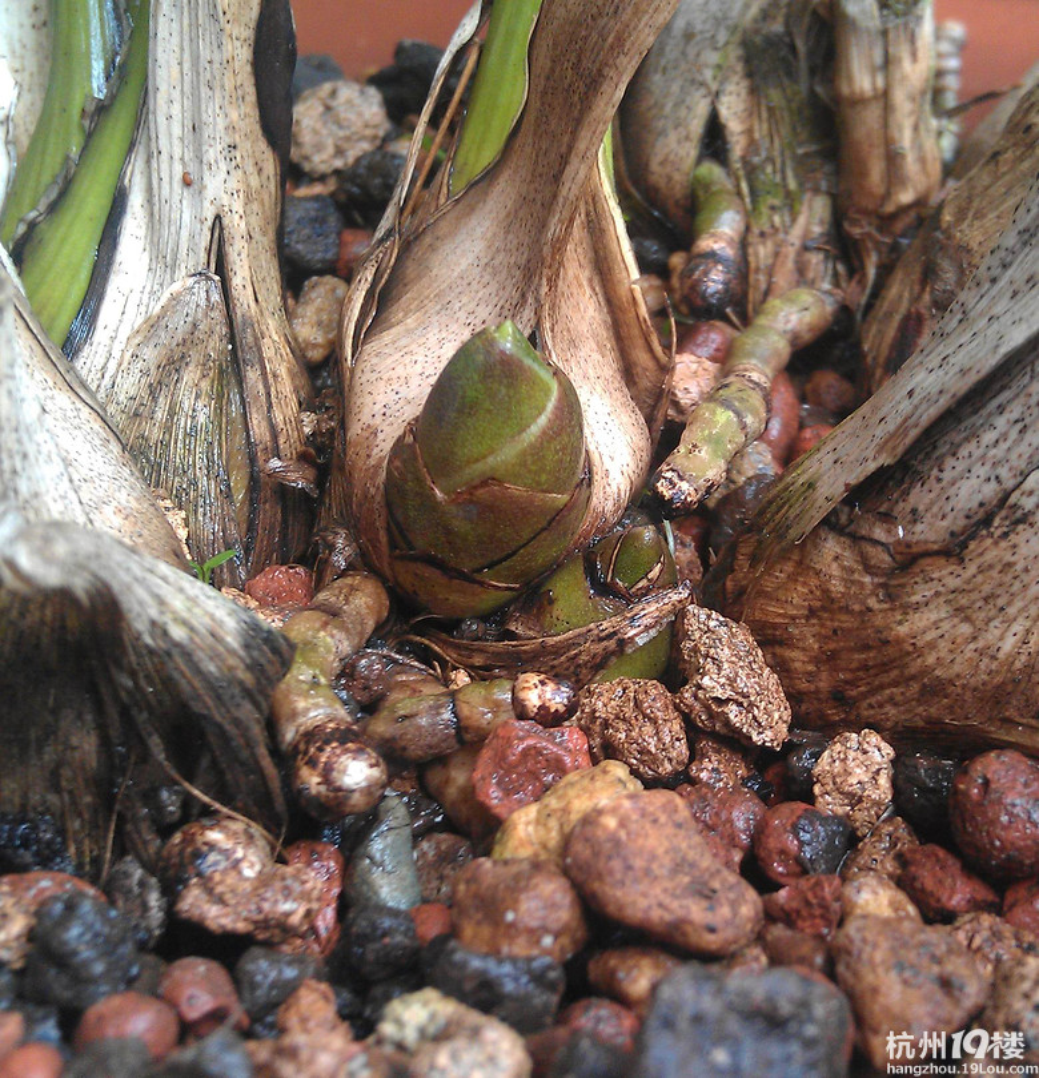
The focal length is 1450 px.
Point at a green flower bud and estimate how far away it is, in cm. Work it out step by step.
Position in the image: (488, 479)
Opposite edges: (448, 615), (525, 338)
Apparent size = sqrt((525 - 448)^2 + (615 - 338)^2) = 288 px
True size ≈ 2.1 cm
Distance = focal length * true size / apparent size = 1450 * 2.1 / 288 = 10.6 cm
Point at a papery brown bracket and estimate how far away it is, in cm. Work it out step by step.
Position in the image: (570, 646)
Opposite edges: (453, 662), (690, 600)
Apparent size = sqrt((690 - 453)^2 + (662 - 600)^2) = 245 px
True size ≈ 2.0 cm
Distance = focal length * true size / apparent size = 1450 * 2.0 / 245 = 11.8 cm
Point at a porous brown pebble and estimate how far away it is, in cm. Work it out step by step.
Position in the image: (661, 875)
Opposite edges: (581, 820), (751, 938)
Apparent size = sqrt((751 - 581)^2 + (938 - 820)^2) = 207 px
True size ≈ 1.3 cm
Distance = focal length * true size / apparent size = 1450 * 1.3 / 207 = 9.1 cm
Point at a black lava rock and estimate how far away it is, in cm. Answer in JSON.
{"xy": [497, 982], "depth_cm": 8.5}
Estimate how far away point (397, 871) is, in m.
0.101
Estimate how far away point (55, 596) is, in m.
0.088
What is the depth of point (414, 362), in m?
0.117
